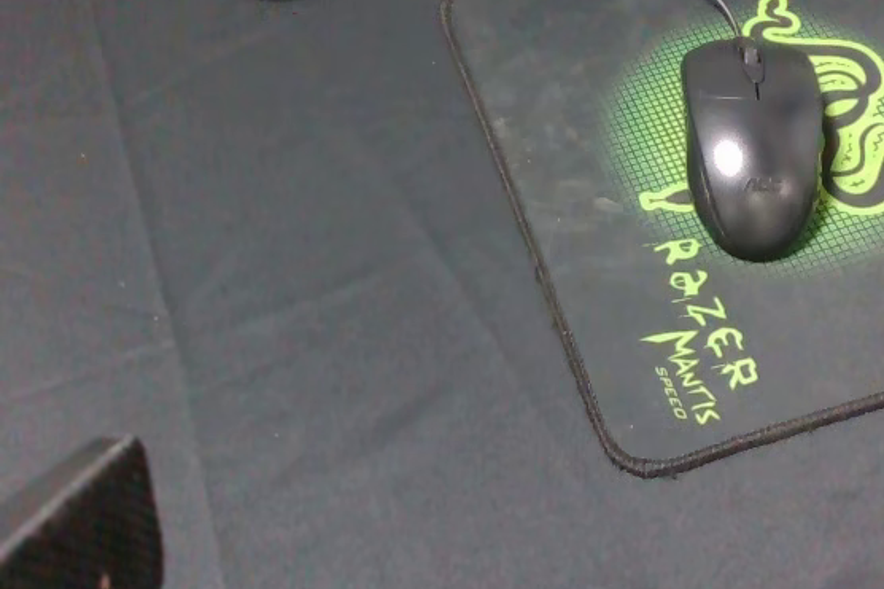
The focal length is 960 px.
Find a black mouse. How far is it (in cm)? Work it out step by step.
Location: (754, 102)
Endpoints: (687, 152), (821, 146)
Span in the image = √((821 - 687)² + (152 - 146)²) = 134 px
True span ≈ 5.3 cm
Distance = focal length × true span / span in the image = 960 × 5.3 / 134 = 38.0 cm
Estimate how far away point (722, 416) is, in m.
0.368
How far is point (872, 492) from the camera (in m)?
0.352
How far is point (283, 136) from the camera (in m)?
0.455
